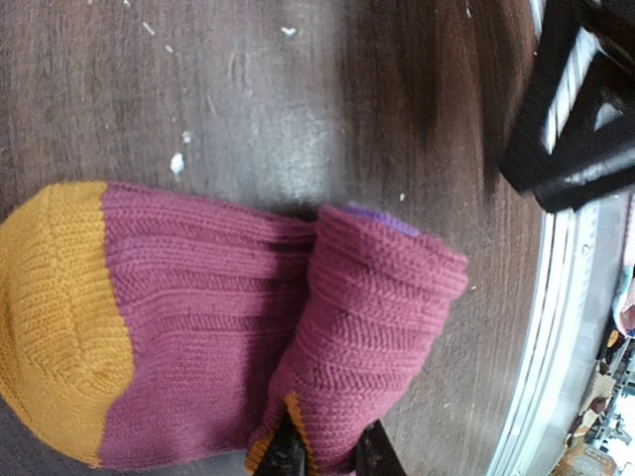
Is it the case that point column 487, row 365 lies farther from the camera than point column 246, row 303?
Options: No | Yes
Yes
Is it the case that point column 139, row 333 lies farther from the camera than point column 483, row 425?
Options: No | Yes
No
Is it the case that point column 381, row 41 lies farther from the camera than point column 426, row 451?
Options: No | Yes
No
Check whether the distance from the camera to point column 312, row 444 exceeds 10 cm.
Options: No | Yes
No
